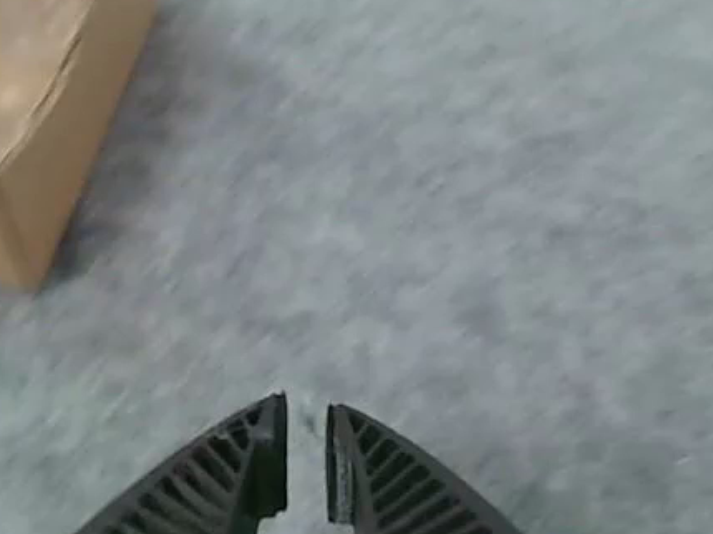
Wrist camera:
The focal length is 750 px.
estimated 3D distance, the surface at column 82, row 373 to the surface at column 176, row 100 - 0.11m
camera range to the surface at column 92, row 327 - 0.21m
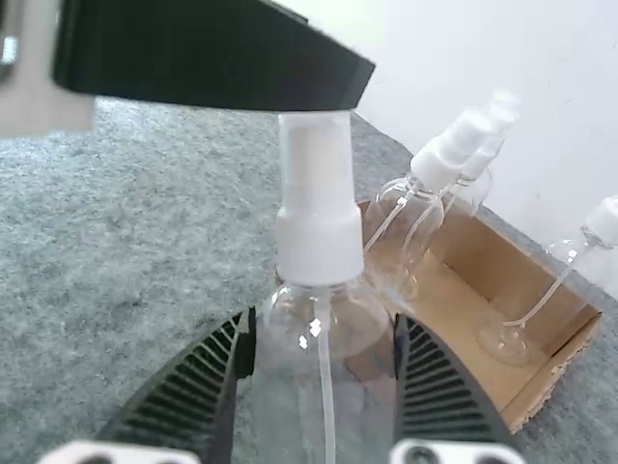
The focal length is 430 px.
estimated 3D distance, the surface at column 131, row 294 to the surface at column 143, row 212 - 0.07m
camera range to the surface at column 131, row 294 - 0.24m
